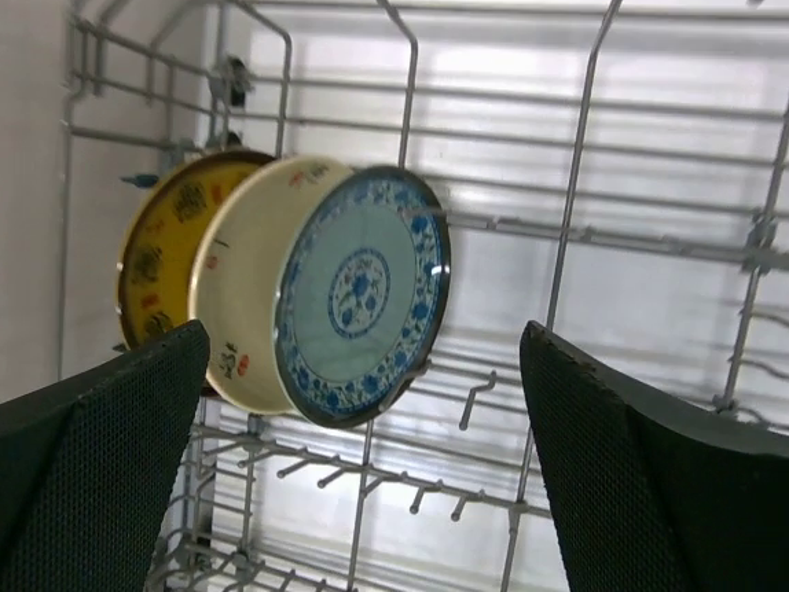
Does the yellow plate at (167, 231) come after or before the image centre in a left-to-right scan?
before
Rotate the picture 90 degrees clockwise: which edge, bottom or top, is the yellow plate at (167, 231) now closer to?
top
